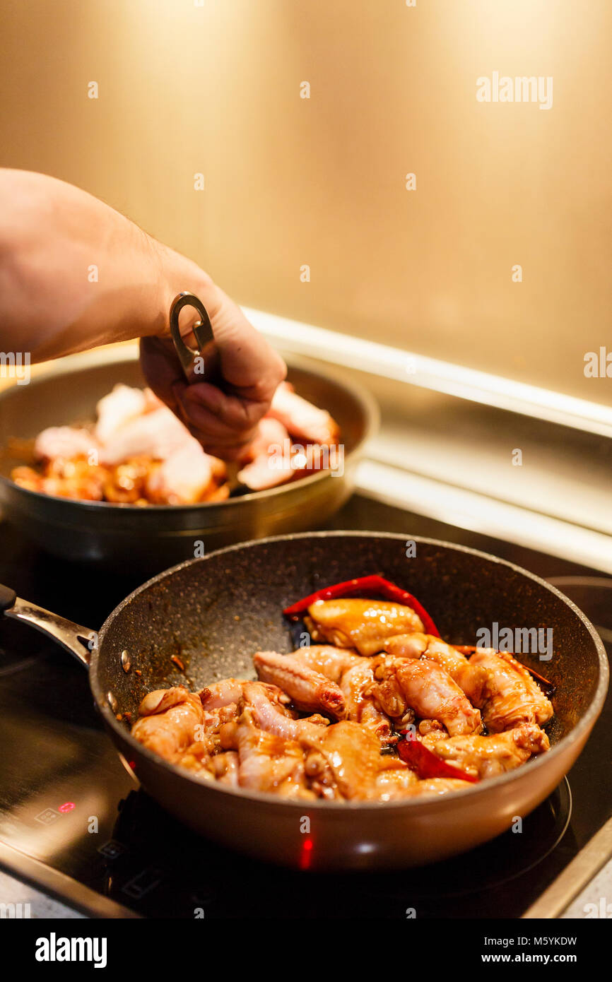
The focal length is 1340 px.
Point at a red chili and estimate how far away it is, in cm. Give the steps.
Pixel: (367, 588)
Edges: (287, 608), (426, 612)
Size in the image = √((426 - 287)² + (612 - 608)²) = 139 px
Actual size ≈ 8.8 cm
Depth = focal length × actual size / size in the image = 1340 × 8.8 / 139 = 84.8 cm
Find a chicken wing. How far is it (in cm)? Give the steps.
Pixel: (490, 749)
Edges: (430, 749), (549, 743)
Size in the image = √((549 - 430)² + (749 - 743)²) = 119 px
Actual size ≈ 6.1 cm
Depth = focal length × actual size / size in the image = 1340 × 6.1 / 119 = 68.7 cm
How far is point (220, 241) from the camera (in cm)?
105.8
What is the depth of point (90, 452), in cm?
102.7
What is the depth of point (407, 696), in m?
0.731
